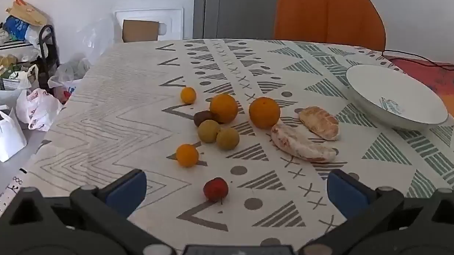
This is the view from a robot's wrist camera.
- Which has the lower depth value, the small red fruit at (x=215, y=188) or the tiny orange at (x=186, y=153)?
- the small red fruit
